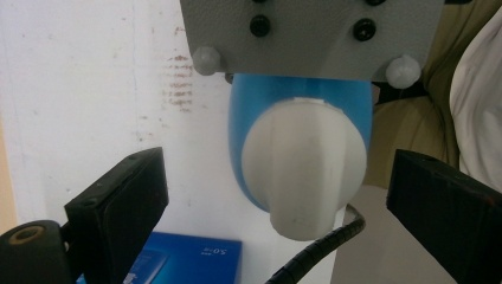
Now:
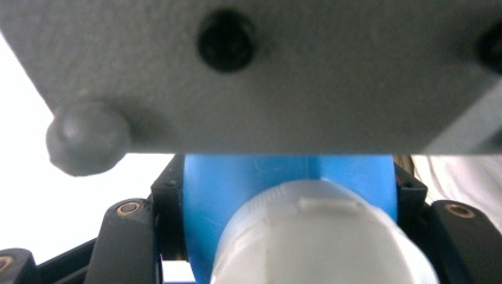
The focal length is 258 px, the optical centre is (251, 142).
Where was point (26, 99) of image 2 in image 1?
[103, 72]
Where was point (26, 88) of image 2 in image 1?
[104, 61]
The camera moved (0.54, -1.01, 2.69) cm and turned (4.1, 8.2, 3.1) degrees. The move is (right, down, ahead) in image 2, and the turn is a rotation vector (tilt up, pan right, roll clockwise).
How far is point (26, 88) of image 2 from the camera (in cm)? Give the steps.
In image 1: (104, 61)
Lens distortion: small
Corrected for the turn = (104, 61) rotated by (-4.1, -8.2, -3.1) degrees = (50, 84)
Shift in x = 50 - 26 = 24 px
Pixels from centre = 50 - 251 = -201 px
Depth = (focal length * move right - pixels from centre * move ahead) / shift = (258 * 0.54 - (-201) * 2.69) / 24 = (139.32 - (-540.69)) / 24 = 680.01 / 24 = 28.3 cm
